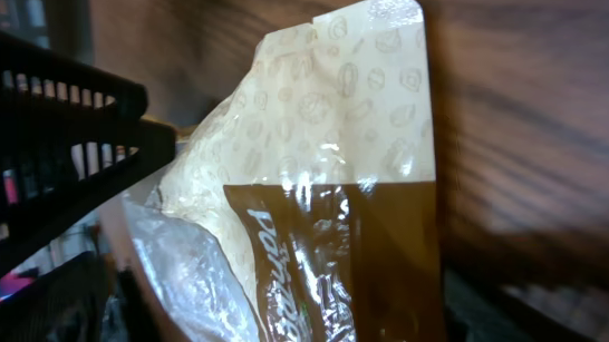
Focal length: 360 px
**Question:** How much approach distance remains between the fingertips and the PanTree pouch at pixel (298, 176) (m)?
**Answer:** 0.016

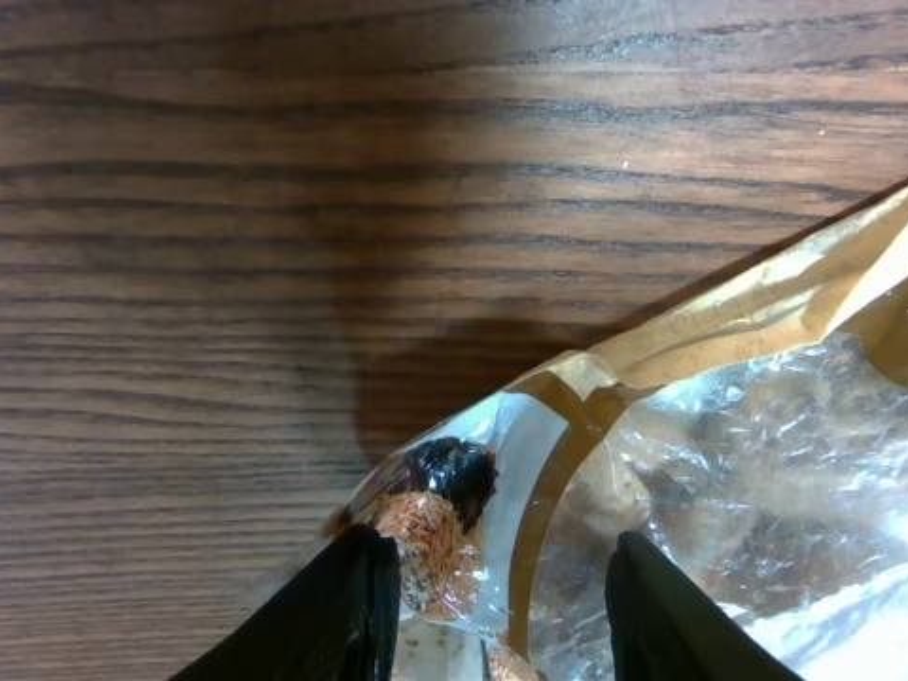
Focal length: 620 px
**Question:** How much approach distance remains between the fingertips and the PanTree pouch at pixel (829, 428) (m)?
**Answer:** 0.017

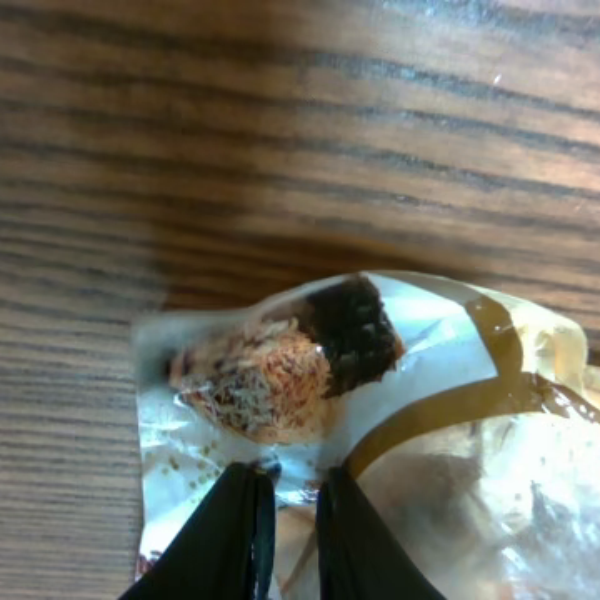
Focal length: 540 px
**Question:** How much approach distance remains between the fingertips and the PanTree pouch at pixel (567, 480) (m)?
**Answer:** 0.014

